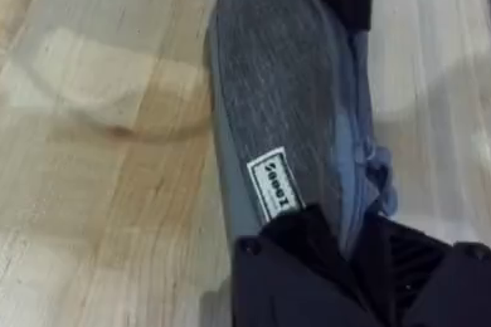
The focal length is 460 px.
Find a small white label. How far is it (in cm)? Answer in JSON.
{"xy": [270, 172], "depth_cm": 22.0}
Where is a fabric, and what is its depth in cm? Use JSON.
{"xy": [292, 103], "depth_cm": 21.9}
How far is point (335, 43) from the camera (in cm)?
19.6
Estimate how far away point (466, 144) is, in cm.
30.6
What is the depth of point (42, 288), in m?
0.223
